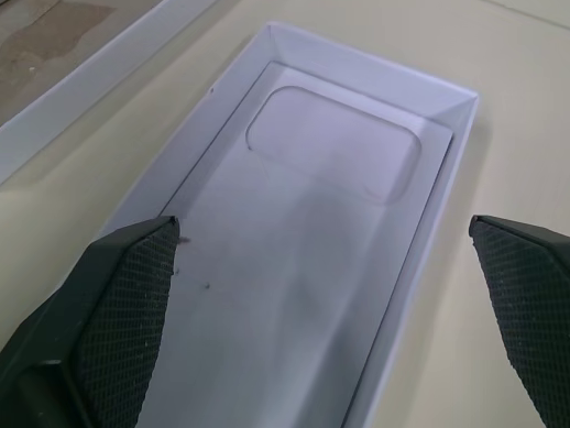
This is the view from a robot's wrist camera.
true distance the lid at (x=304, y=267) to the point at (x=495, y=127): 5 inches.
distance from camera to the lid at (x=304, y=267): 7 inches.
measured depth of the point at (x=364, y=313): 6 inches.
the point at (x=514, y=153) distance to camera: 8 inches.
line length the point at (x=112, y=19) to the point at (x=226, y=393): 8 inches.
the point at (x=364, y=313) to the point at (x=254, y=260) dist: 2 inches.
measured depth of the point at (x=495, y=127): 8 inches.
